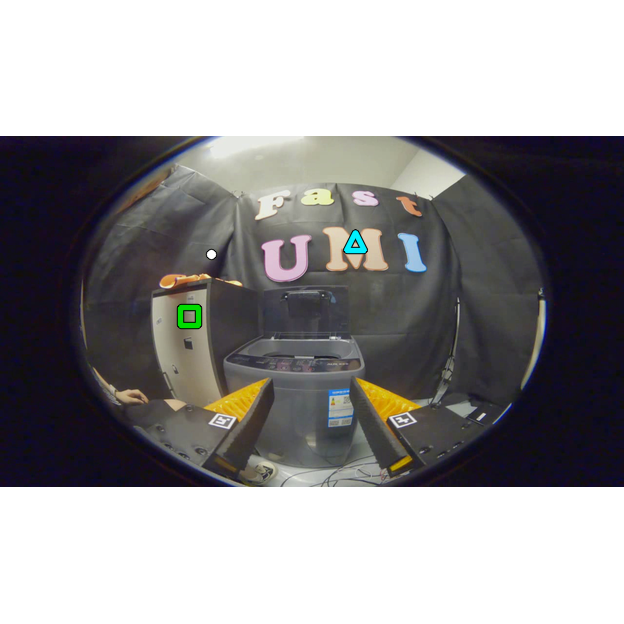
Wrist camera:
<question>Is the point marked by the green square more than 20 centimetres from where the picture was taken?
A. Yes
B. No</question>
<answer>A</answer>
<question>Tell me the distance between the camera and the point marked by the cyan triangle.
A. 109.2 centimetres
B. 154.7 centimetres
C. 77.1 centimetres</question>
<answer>C</answer>
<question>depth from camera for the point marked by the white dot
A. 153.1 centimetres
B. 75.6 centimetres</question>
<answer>B</answer>
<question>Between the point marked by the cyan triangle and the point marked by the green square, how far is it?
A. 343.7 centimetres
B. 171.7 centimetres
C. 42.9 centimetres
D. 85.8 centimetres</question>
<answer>D</answer>
